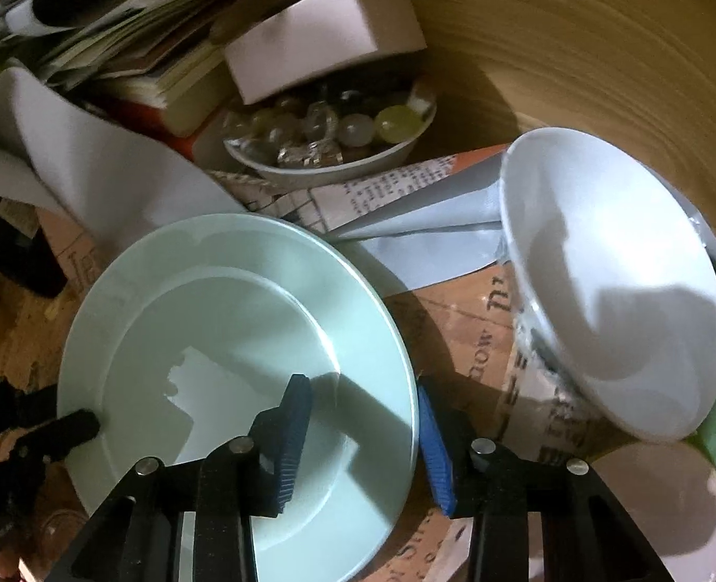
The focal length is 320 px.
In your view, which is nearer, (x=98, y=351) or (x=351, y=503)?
(x=351, y=503)

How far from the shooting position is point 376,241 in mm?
138

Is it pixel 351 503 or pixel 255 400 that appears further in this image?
pixel 255 400

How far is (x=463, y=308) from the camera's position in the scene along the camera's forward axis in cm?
12.9

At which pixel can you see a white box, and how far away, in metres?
[326,41], 0.093 metres

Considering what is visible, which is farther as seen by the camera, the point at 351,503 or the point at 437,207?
the point at 437,207

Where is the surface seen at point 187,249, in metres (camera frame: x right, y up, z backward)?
(-0.081, 0.021, -0.137)

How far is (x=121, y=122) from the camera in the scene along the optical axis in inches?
4.94

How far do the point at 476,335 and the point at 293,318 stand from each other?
7.6 cm

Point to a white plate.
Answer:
(679, 514)

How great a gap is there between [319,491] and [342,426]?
29 mm

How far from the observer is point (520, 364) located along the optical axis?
11.8cm

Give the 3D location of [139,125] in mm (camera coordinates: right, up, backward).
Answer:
(-114, 89, -123)

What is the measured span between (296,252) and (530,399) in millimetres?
113

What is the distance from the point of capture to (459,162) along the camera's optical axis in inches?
4.92

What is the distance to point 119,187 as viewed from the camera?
0.126 metres

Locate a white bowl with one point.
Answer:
(617,317)

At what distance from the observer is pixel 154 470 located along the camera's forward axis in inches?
2.36

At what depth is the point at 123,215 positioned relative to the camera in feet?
0.440

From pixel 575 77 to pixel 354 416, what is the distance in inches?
7.67
